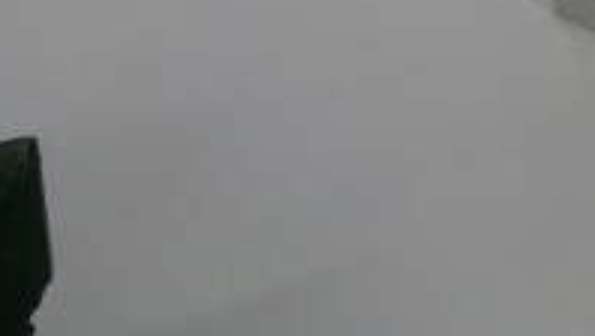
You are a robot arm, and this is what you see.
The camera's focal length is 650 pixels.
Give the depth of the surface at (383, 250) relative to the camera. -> About 0.195 meters
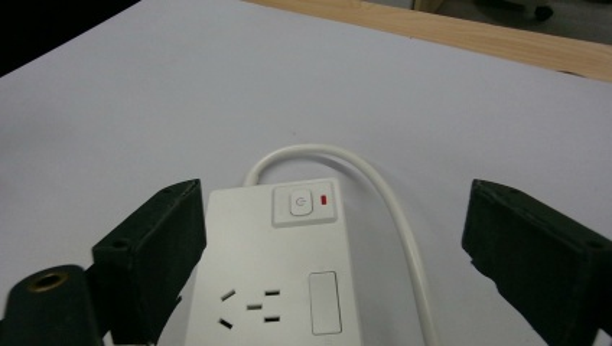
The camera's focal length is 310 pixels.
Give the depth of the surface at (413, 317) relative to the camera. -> About 0.167 meters
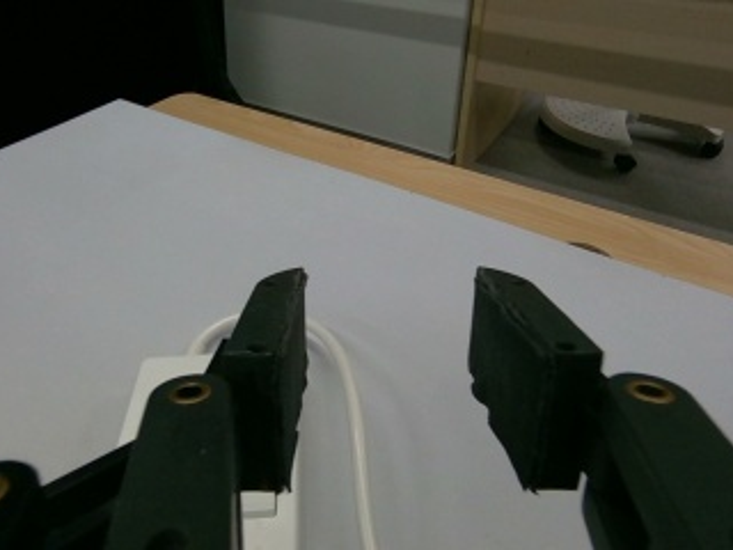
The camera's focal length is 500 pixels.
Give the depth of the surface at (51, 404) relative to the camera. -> About 0.270 meters
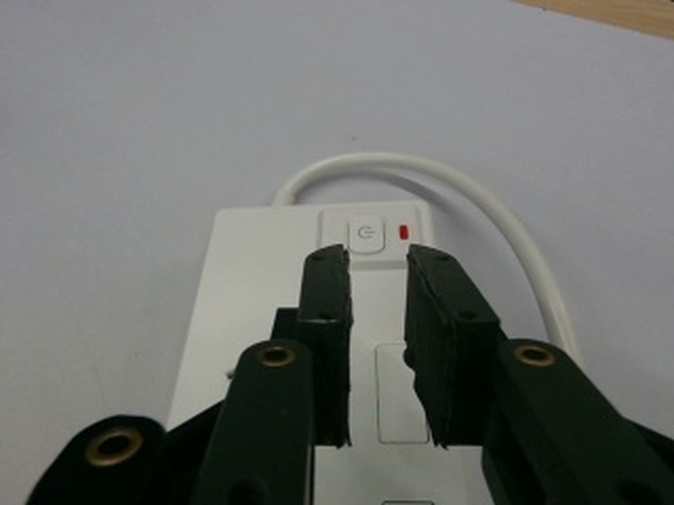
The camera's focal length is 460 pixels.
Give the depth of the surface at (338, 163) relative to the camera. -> About 0.214 meters
